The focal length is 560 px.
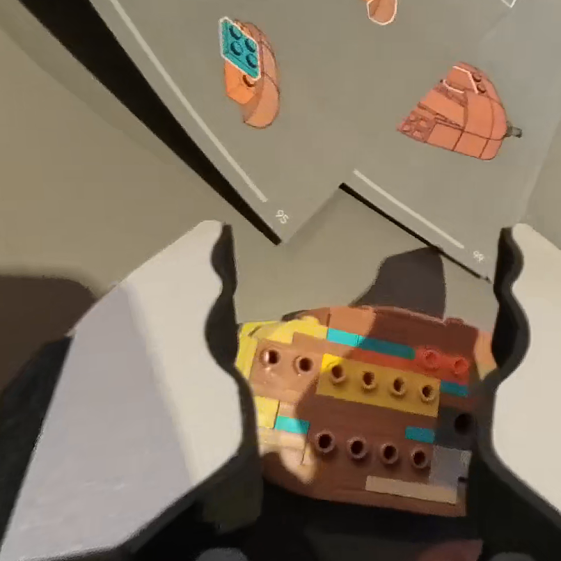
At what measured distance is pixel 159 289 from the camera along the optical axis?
106mm

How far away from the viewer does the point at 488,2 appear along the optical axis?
0.193 m

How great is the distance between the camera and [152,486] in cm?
7.2

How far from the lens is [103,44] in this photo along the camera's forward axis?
0.532ft

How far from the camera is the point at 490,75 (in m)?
0.187

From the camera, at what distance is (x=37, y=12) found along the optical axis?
6.31 inches

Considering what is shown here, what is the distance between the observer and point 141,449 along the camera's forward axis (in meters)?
0.077

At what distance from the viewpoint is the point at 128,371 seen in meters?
0.089

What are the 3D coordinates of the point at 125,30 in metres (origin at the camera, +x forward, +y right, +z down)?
(0.134, -0.034, -0.057)

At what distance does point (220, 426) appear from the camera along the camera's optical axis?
7.9 centimetres
